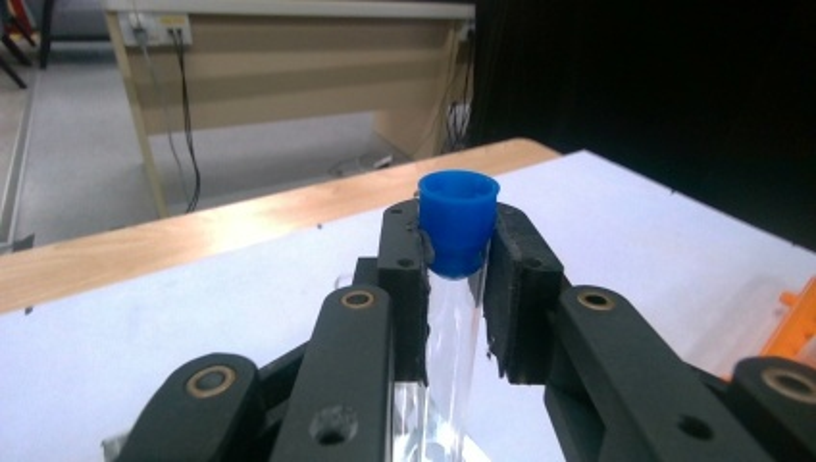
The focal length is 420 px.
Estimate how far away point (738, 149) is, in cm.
92.8
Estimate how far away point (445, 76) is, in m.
1.74
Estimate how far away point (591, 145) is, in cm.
125.1
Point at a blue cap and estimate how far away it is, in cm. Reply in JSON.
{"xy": [462, 228], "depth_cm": 9.2}
